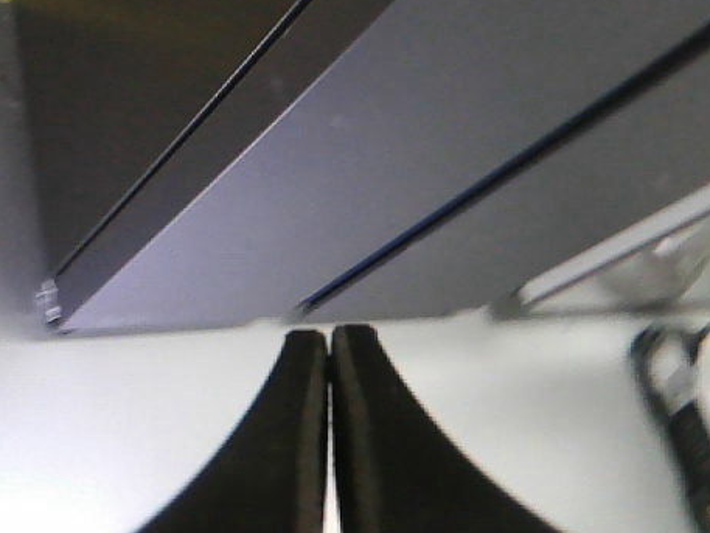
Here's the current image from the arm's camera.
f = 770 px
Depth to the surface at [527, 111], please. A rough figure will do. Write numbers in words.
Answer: Eighty-four centimetres
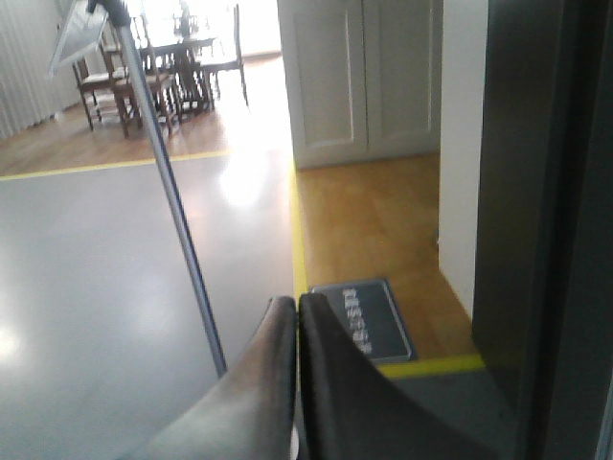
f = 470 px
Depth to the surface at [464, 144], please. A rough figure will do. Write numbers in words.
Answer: One hundred forty-one centimetres
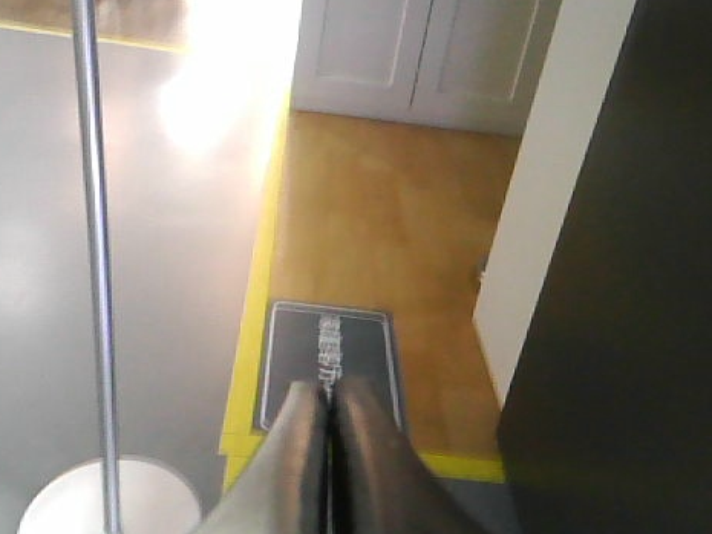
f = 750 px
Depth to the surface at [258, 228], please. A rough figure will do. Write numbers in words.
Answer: Two hundred ten centimetres
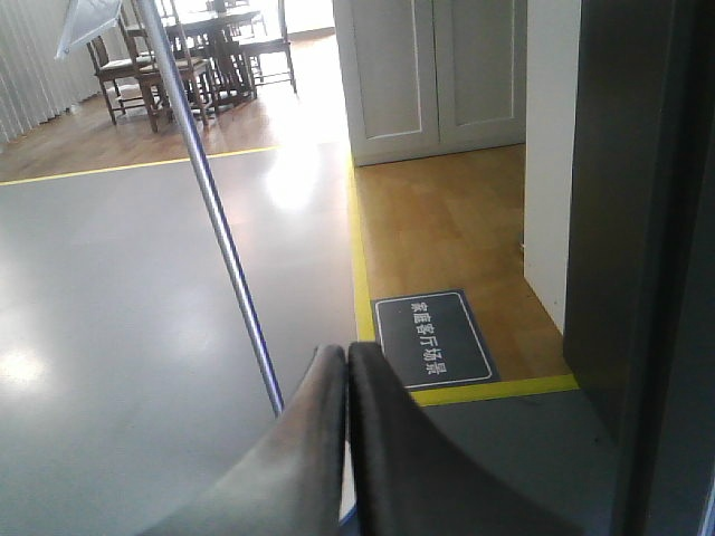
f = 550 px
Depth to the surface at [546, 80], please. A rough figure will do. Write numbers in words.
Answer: One hundred thirty-nine centimetres
